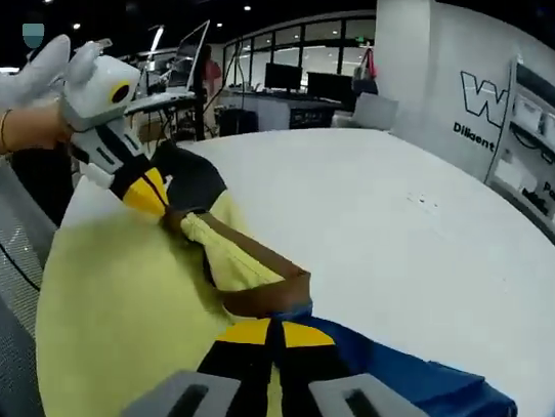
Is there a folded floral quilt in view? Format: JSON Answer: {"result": false}
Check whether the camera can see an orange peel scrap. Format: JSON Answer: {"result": false}
What's the z-distance of the point at (414, 136) from the camera? (Unit: mm) Format: JSON Answer: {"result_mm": 1943}
Give me the range from the camera to the table at (392, 233). (Unit: mm) Format: JSON Answer: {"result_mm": 256}
Find the depth of the point at (335, 242). (Unit: mm) Format: JSON Answer: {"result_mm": 234}
